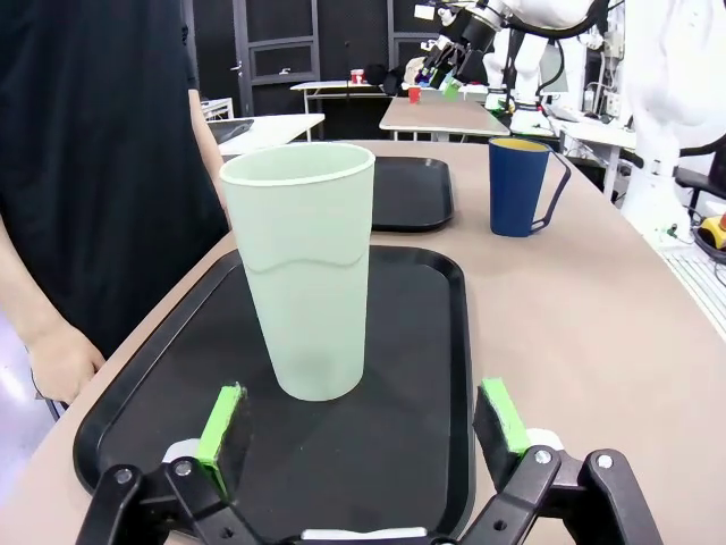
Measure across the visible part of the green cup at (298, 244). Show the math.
Actual size ≈ 16.9 cm
Edge pixels: (298, 144), (298, 397)
Size in pixels = 397 - 144 = 253 px
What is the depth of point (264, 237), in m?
0.20
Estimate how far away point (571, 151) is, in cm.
247.6
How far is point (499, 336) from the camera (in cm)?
33.4
